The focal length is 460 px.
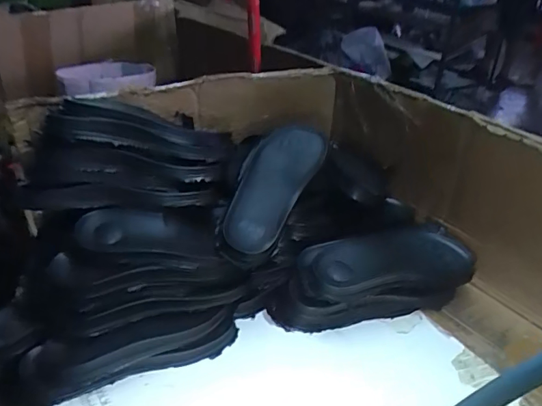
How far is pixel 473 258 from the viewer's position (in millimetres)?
654

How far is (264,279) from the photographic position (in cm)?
62.4

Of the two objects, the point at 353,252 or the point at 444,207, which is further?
the point at 444,207

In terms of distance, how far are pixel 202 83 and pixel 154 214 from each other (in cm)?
24.4

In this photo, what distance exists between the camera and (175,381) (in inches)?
20.72

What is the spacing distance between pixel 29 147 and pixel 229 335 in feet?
1.23

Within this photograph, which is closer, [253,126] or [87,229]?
[87,229]

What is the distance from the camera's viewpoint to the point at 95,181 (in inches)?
22.74

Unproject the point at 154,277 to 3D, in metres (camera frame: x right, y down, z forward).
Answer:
(-0.135, 0.086, 0.541)

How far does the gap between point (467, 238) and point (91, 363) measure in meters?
0.51

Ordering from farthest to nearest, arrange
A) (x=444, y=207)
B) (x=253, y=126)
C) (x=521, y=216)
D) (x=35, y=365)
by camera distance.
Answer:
(x=253, y=126), (x=444, y=207), (x=521, y=216), (x=35, y=365)

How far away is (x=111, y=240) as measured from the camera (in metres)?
0.54

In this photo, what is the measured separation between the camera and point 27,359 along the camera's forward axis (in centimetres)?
52.2

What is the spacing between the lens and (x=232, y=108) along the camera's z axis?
0.76 m

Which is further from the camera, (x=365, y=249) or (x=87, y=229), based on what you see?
(x=365, y=249)

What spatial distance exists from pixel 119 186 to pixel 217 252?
0.15 metres

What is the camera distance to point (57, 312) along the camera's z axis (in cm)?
52.8

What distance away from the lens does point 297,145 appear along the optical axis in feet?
2.22

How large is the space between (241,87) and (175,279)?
34.5 centimetres

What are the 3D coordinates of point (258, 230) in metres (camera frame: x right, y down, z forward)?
(-0.015, 0.034, 0.566)

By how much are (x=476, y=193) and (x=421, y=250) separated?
0.354 feet

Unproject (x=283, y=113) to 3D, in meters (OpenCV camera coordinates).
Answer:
(0.022, -0.150, 0.779)

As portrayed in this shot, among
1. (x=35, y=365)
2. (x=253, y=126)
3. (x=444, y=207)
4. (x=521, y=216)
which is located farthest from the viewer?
(x=253, y=126)
